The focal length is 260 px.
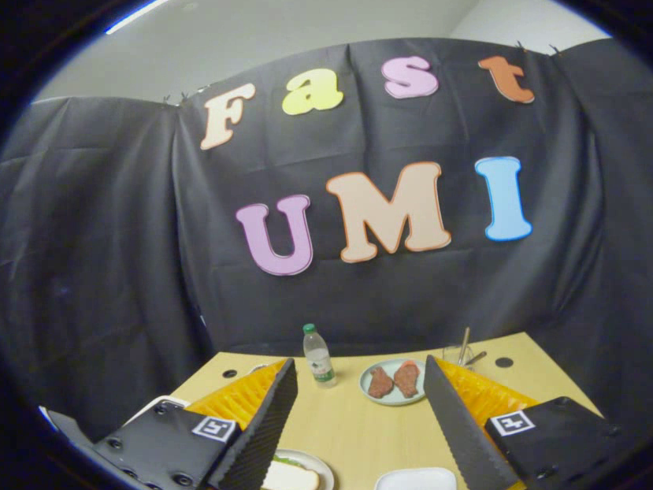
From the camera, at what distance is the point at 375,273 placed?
2.708 feet

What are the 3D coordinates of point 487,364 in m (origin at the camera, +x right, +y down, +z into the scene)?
(0.447, 0.385, 0.550)

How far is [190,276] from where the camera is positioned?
1004 mm

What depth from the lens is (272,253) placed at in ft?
3.016

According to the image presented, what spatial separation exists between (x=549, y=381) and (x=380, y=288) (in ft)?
2.059

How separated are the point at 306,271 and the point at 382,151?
0.524 m

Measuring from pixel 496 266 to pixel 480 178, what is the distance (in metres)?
0.335

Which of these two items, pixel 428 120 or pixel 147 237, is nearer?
pixel 428 120

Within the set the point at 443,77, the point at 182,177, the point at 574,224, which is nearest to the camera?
the point at 574,224

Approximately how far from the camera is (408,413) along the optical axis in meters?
0.446

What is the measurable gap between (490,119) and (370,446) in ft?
3.619

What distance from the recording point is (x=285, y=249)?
904 mm

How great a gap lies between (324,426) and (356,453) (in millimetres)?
122

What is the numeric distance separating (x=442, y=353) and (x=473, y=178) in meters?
0.646

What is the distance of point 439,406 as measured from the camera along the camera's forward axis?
0.095m

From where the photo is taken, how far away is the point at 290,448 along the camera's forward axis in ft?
1.260

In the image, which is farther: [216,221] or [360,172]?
[216,221]

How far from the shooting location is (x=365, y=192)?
0.798 metres

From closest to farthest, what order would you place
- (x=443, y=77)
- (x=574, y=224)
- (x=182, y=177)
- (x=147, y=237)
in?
1. (x=574, y=224)
2. (x=443, y=77)
3. (x=147, y=237)
4. (x=182, y=177)

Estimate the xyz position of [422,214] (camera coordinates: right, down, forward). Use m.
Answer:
(0.294, -0.112, 0.758)

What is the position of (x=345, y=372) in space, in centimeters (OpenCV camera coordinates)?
(4.6, 43.4, 68.5)

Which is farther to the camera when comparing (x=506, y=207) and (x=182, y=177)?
(x=182, y=177)

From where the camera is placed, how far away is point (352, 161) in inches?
31.27
